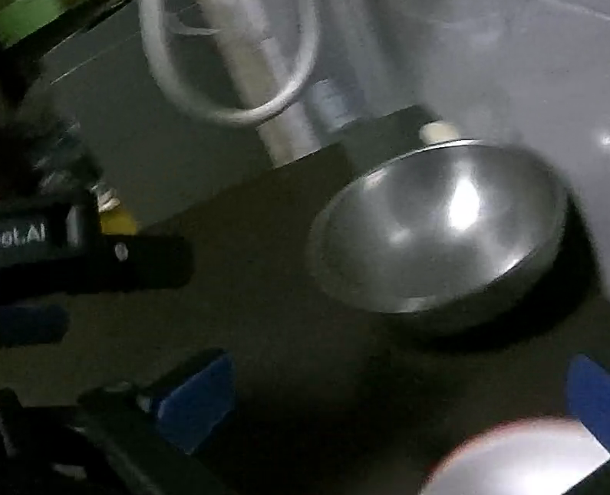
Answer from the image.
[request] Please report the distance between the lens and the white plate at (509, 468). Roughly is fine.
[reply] 16 cm, roughly.
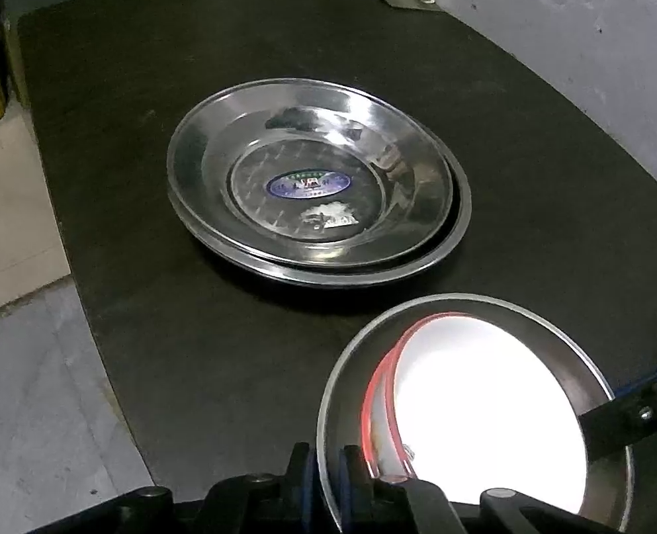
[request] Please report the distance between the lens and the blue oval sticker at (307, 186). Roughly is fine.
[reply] 29 cm, roughly.
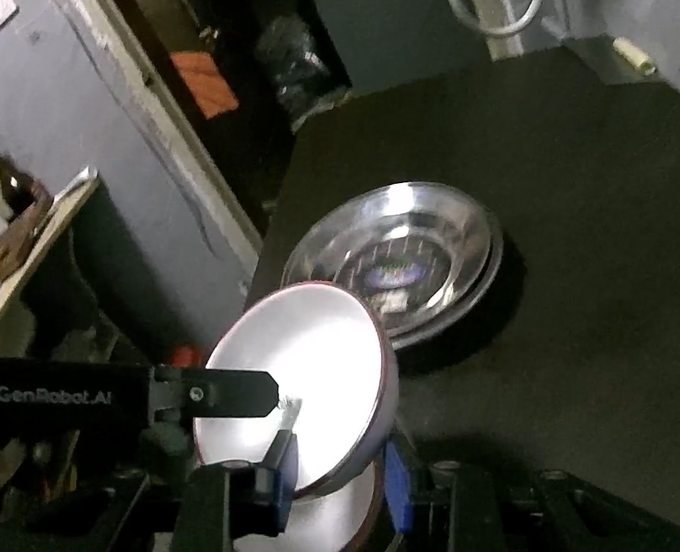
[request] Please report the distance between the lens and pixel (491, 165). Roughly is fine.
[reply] 44 cm, roughly.
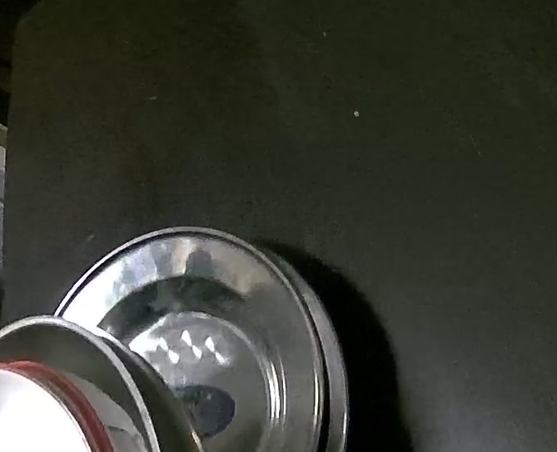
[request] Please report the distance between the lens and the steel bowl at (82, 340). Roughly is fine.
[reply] 16 cm, roughly.
